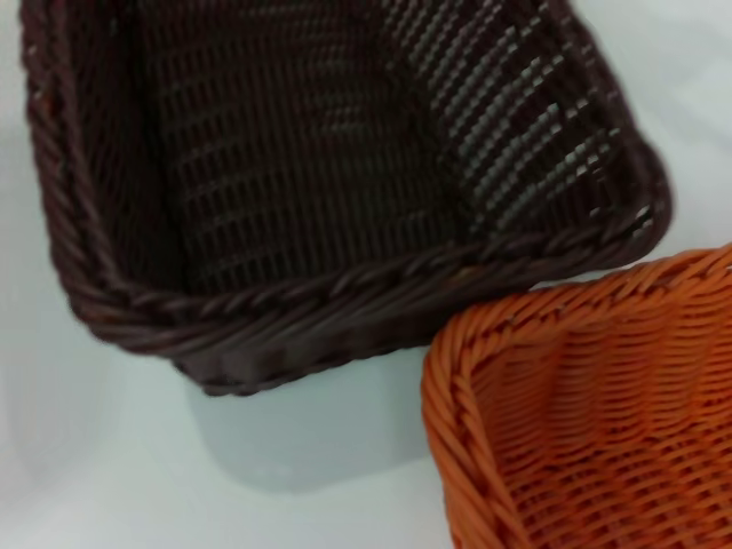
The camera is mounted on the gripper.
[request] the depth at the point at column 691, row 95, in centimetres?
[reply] 41.9 cm
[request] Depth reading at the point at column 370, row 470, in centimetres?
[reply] 29.0 cm
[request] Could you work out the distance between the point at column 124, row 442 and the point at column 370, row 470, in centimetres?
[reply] 9.9 cm
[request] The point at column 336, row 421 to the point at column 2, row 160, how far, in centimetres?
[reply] 19.4 cm
